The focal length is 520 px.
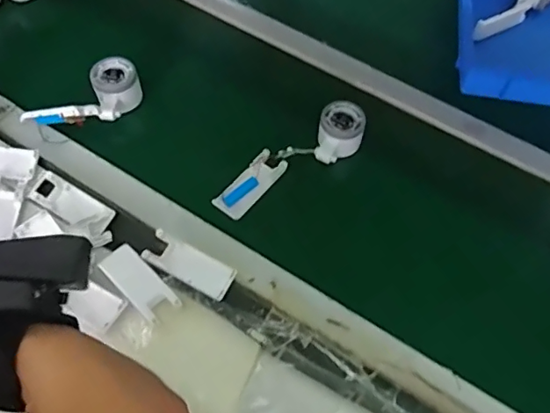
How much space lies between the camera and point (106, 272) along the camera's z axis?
0.591m

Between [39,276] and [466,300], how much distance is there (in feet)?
2.190

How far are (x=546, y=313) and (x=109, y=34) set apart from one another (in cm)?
78.5

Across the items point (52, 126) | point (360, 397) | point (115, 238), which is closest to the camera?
point (360, 397)

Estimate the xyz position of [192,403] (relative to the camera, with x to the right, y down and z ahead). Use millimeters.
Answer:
(-81, 196, 528)

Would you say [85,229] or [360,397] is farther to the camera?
[85,229]

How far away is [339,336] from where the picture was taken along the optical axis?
0.572 meters

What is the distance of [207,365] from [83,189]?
0.266 m

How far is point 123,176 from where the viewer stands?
2.177ft

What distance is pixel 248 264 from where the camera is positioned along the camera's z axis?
61.2 centimetres

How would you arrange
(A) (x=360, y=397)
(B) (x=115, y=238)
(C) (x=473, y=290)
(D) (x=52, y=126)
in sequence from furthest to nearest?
(C) (x=473, y=290) → (D) (x=52, y=126) → (B) (x=115, y=238) → (A) (x=360, y=397)

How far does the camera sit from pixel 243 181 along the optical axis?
2.158 ft

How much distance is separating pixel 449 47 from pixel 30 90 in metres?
0.677

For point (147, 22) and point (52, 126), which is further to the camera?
point (147, 22)

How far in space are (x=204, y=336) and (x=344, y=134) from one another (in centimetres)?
30.1

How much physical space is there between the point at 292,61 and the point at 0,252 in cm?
62.0

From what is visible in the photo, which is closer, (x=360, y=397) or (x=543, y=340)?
(x=360, y=397)

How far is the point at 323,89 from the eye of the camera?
2.718 ft

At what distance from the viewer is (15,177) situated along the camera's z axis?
63.7 centimetres

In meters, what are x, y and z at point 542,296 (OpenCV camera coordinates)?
(0.390, 0.131, 0.738)

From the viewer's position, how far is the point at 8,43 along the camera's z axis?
2.650 ft

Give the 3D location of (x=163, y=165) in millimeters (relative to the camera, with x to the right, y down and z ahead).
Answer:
(-166, -62, 789)

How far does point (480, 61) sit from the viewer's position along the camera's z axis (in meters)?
0.739
